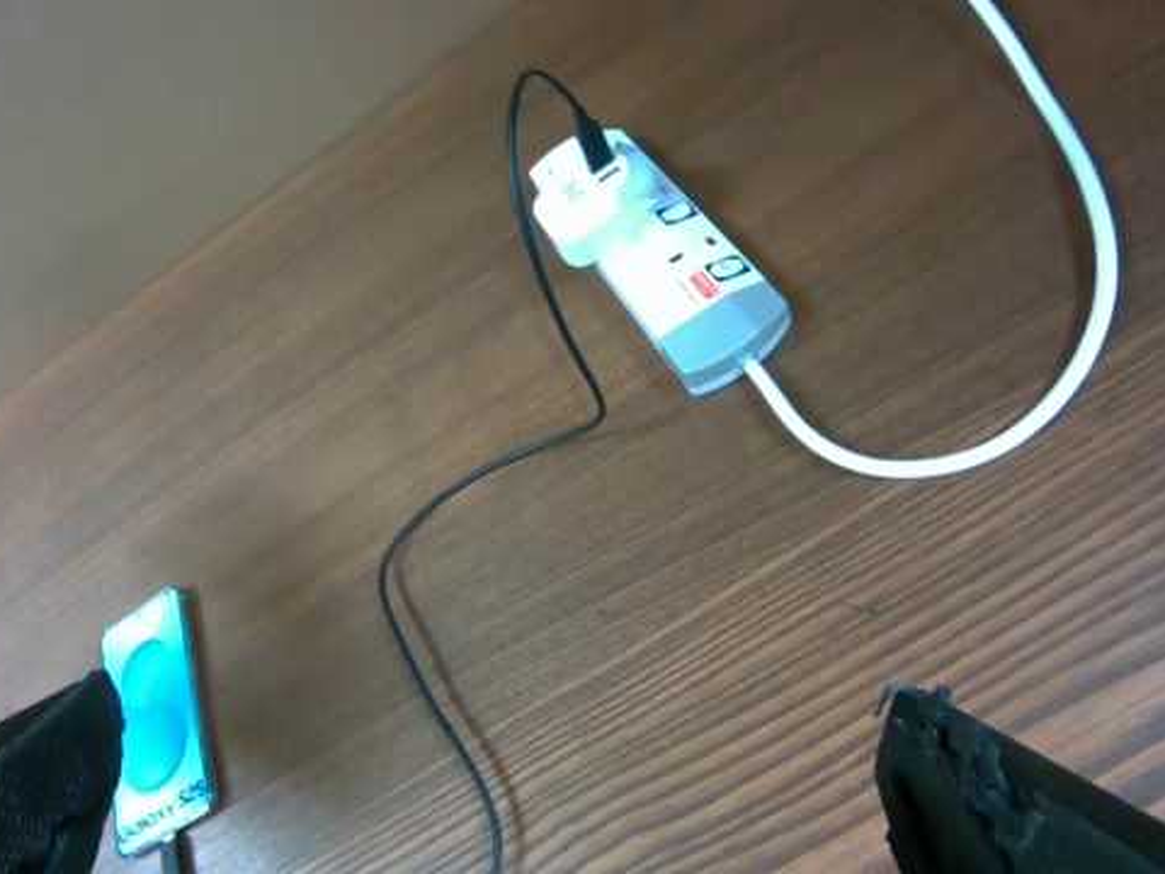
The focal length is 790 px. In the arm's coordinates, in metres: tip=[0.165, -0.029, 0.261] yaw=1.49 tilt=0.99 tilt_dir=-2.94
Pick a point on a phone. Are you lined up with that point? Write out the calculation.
Phone: pixel (166, 797)
Spot straight below the gripper: (773, 828)
Offset right in the picture ≈ -0.320 m
Offset up in the picture ≈ 0.017 m
Picture right, in the arm's axes = (cos(yaw), sin(yaw)) = (cos(1.49), sin(1.49)) = (0.081, 0.997)
Picture up, in the arm's axes = (-sin(yaw), cos(yaw)) = (-0.997, 0.081)
Move = offset right × picture right + offset up × picture up = -0.320 × (0.081, 0.997) + 0.017 × (-0.997, 0.081) = (-0.043, -0.318) m
Target = tip + move = (0.165, -0.029) + (-0.043, -0.318) = (0.122, -0.347) m
Distance to move = √((-0.043)² + (-0.318)²) = 0.321 m
Lined up (within 0.02 m)? 0.321 ≥ 0.02, so no
